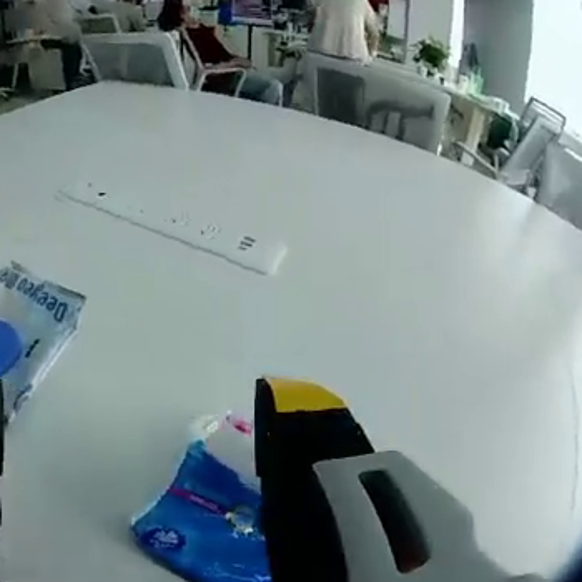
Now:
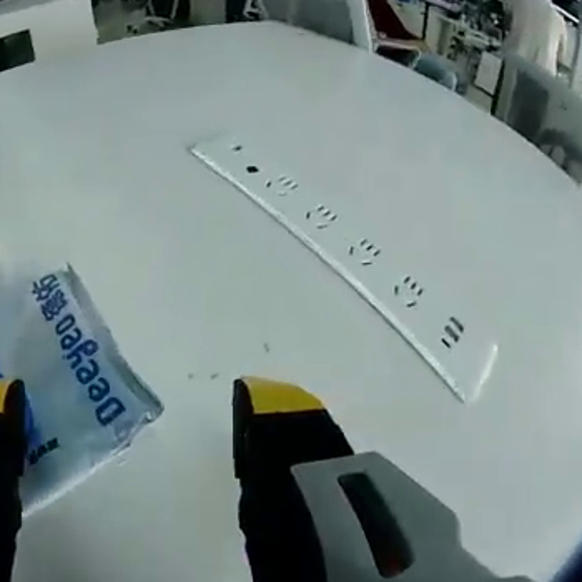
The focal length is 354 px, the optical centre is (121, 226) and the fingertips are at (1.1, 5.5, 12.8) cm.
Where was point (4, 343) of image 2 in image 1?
out of view
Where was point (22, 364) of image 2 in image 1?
[5, 314]
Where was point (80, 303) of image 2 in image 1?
[26, 272]
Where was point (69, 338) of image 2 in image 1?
[27, 289]
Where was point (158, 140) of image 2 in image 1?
[37, 192]
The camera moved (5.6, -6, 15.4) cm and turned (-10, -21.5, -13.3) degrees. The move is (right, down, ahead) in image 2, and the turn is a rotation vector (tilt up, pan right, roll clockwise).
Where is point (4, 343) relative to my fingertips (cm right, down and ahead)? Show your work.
Same point in image 1: out of view, so can't triangulate
Depth ≈ 17.6 cm
Right of the camera ≈ -6.3 cm
Down from the camera ≈ 6.3 cm
From the fingertips = (right, down, depth) − fingertips = (-6.3, 6.3, 17.6) − (1.1, 5.5, 12.8) = (-7.4, 0.8, 4.8) cm
Between the fingers? no
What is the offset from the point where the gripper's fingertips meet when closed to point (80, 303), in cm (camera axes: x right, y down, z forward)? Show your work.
Same point in image 1: (26, 272)
Lens distortion: small
Corrected for the turn = (26, 272) rotated by (10, 21.5, 13.3) degrees = (160, 202)
Disparity in y = 202 − 303 = -101 px
Pixels from centre = 202 − 226 = -24 px
Depth = (focal length × move down − pixels from centre × move ahead) / disparity = (354 × (-6) − (-24) × 15.4) / (-101) = (-2124 − (-369.6)) / (-101) = -1754.4 / (-101) = 17.4 cm
Right of the camera = (x − centre x) × depth / focal length = (80 − 121) × 17.4 / 354 = -2.0 cm
Down from the camera = (y − centre y) × depth / focal length = (303 − 226) × 17.4 / 354 = 3.8 cm
From the fingertips = (right, down, depth) − fingertips = (-2.0, 3.8, 17.4) − (1.1, 5.5, 12.8) = (-3.1, -1.7, 4.6) cm
Between the fingers? no
